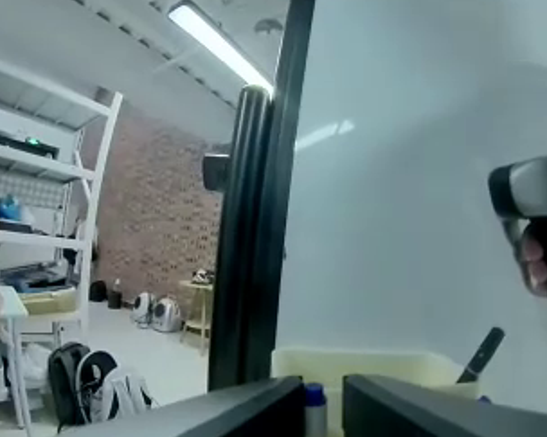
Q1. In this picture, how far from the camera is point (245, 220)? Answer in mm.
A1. 166 mm or so.

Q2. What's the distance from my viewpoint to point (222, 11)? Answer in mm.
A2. It's 1857 mm away.

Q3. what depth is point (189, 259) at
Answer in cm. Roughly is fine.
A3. Close to 346 cm.

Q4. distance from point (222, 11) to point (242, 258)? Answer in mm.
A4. About 2387 mm apart.

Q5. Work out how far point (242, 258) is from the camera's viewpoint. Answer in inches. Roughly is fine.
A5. 6 in.

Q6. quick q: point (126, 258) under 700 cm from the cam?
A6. yes

